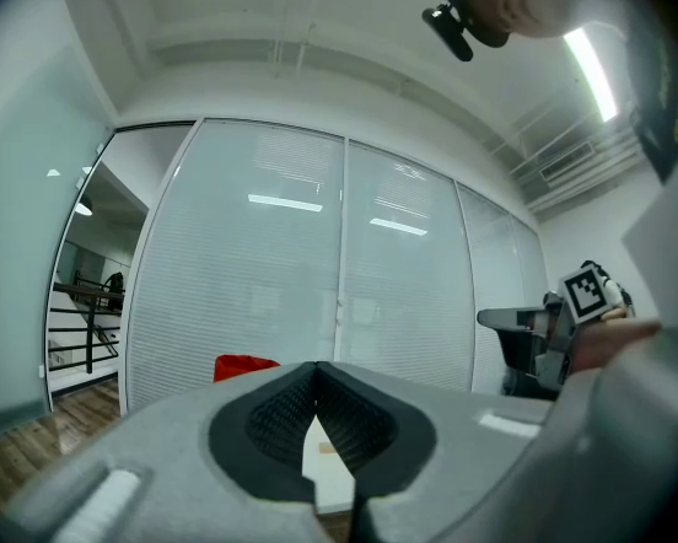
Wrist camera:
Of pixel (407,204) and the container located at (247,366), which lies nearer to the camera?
The container located at (247,366).
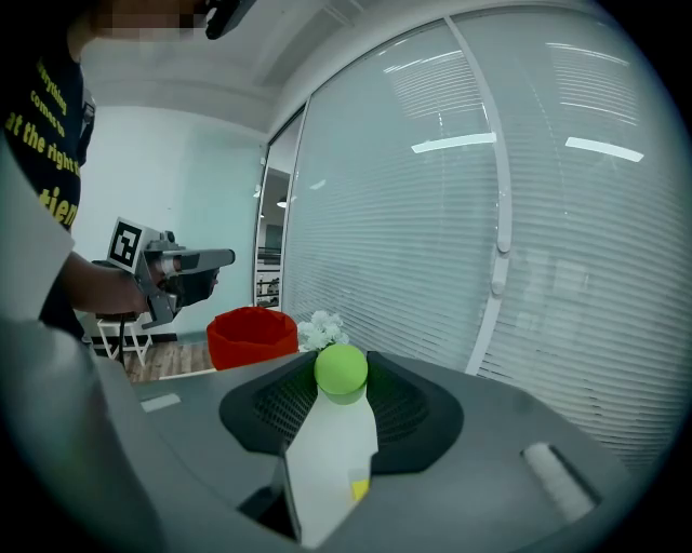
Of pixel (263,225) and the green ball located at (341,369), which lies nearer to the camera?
The green ball located at (341,369).
